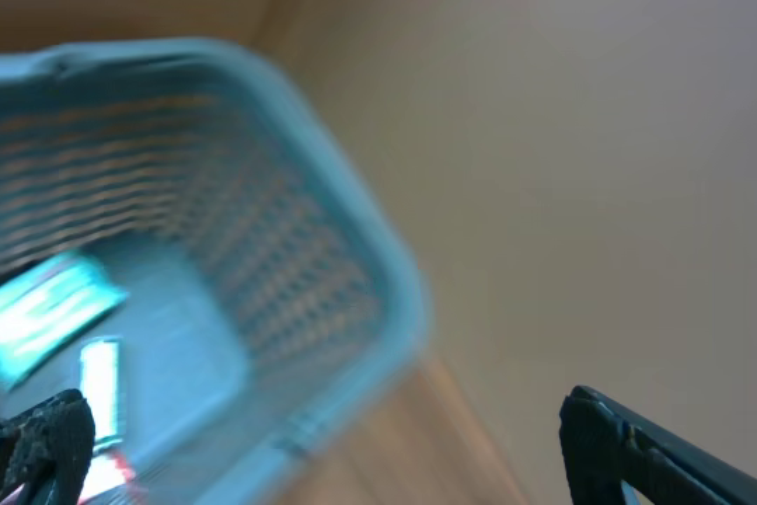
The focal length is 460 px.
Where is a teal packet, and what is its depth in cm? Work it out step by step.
Location: (21, 321)
Edges: (16, 277), (65, 340)
Size in the image = √((65 − 16)² + (340 − 277)²) = 80 px
Actual size ≈ 7.4 cm
Depth = focal length × actual size ÷ size in the image = 460 × 7.4 ÷ 80 = 42.5 cm
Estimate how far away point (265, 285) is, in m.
0.470
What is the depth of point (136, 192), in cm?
45.5
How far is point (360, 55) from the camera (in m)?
0.667
